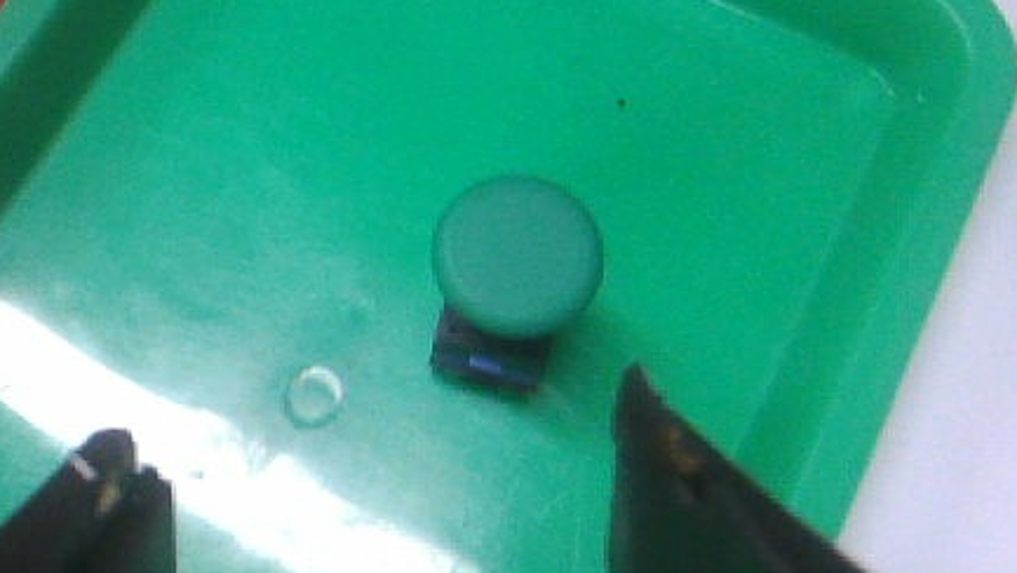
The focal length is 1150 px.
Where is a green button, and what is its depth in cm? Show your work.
Pixel: (517, 252)
Endpoints: (435, 257), (602, 257)
Apparent size = 602 - 435 = 167 px
Actual size ≈ 3.7 cm
Depth = focal length × actual size / apparent size = 1150 × 3.7 / 167 = 25.5 cm
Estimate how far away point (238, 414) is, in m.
0.316
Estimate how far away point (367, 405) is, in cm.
31.7
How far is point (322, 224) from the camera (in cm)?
33.5
